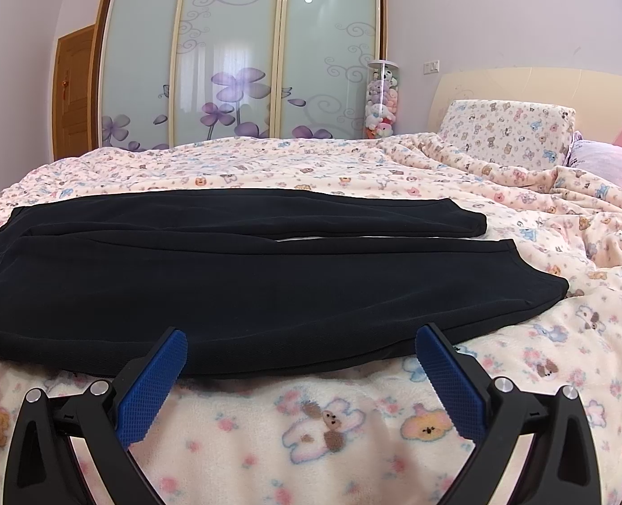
**Depth ordering question: the spot at [112, 254] in front of the spot at [255, 232] relative to the camera?
Options: No | Yes**
Yes

**Which lies at a shorter distance from the camera: the spot at [335, 15] or the spot at [177, 389]?
Options: the spot at [177, 389] | the spot at [335, 15]**
the spot at [177, 389]

**Please identify which of the spot at [415, 446] and the cuff at [540, 283] is nearest the camera.
Options: the spot at [415, 446] | the cuff at [540, 283]**
the spot at [415, 446]

